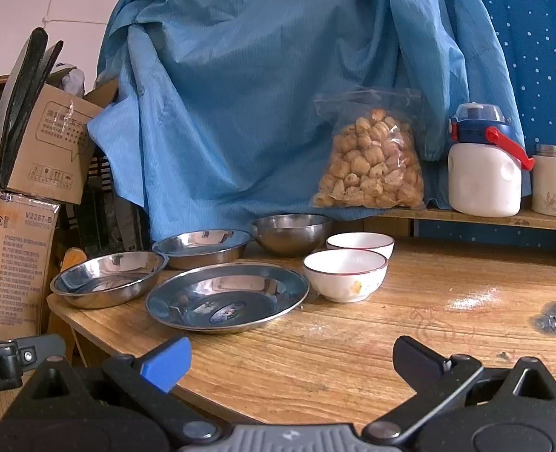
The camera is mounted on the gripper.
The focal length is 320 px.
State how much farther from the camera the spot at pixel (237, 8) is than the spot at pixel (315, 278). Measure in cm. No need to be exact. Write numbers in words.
twenty centimetres
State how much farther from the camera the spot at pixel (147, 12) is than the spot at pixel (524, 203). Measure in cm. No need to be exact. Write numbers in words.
twelve centimetres
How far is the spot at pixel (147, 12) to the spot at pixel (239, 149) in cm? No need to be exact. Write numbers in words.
thirty-eight centimetres
